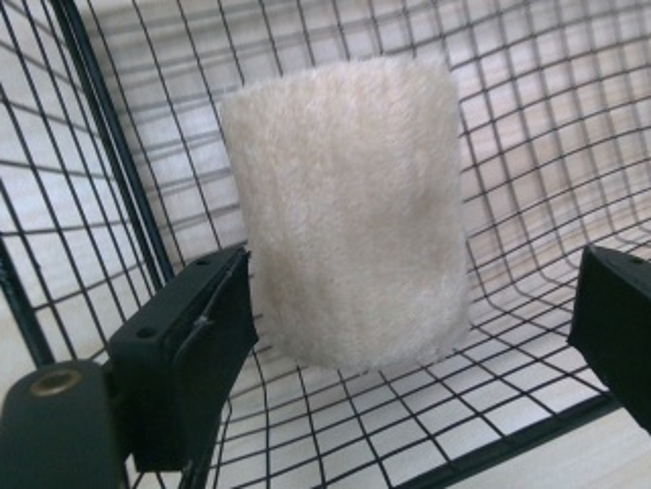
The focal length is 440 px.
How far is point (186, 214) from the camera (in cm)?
15.3
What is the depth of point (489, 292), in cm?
18.2
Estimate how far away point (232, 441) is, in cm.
16.3
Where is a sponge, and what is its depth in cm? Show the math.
Location: (342, 131)
Edge pixels: (333, 66), (372, 367)
Apparent size = √((372 - 333)² + (367 - 66)²) = 304 px
Actual size ≈ 7.2 cm
Distance from the camera = focal length · actual size / apparent size = 440 · 7.2 / 304 = 10.4 cm
